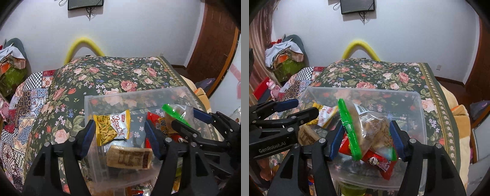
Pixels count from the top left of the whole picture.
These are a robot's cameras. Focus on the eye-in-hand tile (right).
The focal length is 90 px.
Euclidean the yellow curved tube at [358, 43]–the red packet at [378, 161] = 1217mm
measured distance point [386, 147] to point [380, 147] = 10mm
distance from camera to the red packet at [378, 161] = 119mm
